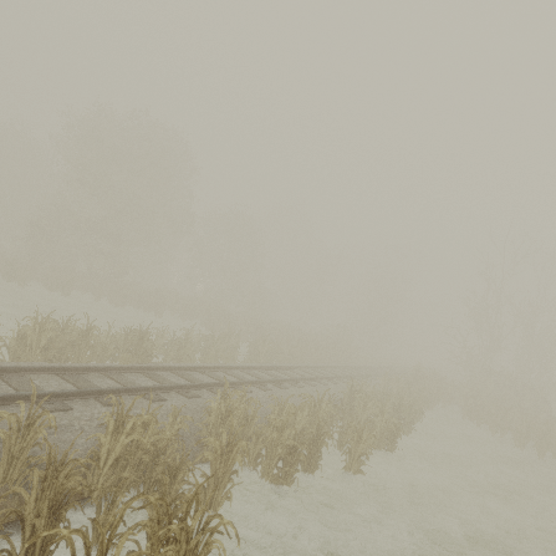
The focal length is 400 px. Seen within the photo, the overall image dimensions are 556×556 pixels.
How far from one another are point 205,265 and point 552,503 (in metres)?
34.8

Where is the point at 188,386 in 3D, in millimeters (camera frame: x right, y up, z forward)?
(-2482, -3071, 11385)

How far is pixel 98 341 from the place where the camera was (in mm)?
14189

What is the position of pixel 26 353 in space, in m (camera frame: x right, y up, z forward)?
(-6.81, -2.10, 11.37)

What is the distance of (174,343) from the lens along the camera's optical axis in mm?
16702

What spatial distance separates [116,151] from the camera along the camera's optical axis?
30587mm

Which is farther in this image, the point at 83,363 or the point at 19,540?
the point at 83,363

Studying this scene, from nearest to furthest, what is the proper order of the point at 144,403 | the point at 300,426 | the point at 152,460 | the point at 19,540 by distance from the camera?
the point at 19,540, the point at 152,460, the point at 144,403, the point at 300,426

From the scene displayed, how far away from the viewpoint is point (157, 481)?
6883mm

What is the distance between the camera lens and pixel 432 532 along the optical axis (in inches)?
361

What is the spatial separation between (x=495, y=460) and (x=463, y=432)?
374cm

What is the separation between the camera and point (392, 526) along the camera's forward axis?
8995mm

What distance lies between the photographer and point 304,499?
9.26 meters

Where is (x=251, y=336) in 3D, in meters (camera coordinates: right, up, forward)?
(-1.82, -4.35, 29.40)

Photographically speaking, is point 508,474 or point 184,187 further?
point 184,187

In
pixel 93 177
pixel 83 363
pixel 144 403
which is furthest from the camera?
pixel 93 177

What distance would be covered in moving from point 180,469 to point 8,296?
21137 mm

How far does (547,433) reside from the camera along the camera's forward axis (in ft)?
60.1

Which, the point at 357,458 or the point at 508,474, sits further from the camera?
the point at 508,474

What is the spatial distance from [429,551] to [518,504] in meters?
6.28
